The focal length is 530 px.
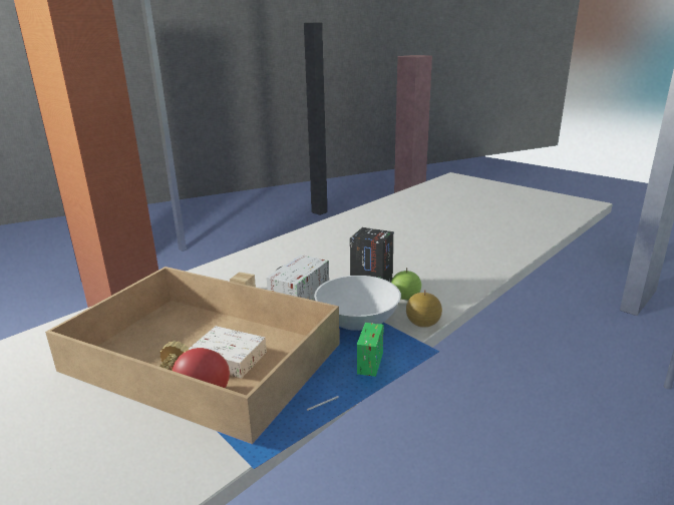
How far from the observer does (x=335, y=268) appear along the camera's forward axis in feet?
3.912

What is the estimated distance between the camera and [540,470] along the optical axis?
1.654m

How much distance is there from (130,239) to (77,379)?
4.408 ft

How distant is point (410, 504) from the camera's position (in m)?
1.551

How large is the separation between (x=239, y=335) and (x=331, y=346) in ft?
0.509

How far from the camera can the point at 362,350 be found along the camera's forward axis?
0.808m

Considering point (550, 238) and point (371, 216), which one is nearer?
point (550, 238)

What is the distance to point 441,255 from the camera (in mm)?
1247

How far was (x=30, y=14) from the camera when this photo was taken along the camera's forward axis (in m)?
1.791

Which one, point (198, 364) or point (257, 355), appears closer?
point (198, 364)

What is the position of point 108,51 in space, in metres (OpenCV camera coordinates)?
(-0.794, -0.700, 1.845)

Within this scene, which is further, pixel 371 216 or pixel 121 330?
pixel 371 216

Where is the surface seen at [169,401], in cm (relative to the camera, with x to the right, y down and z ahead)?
(-23.7, 21.0, 74.5)

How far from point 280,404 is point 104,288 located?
1.610 metres

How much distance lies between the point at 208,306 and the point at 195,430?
0.329 m

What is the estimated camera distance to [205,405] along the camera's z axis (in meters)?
0.711

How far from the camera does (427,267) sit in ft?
3.895
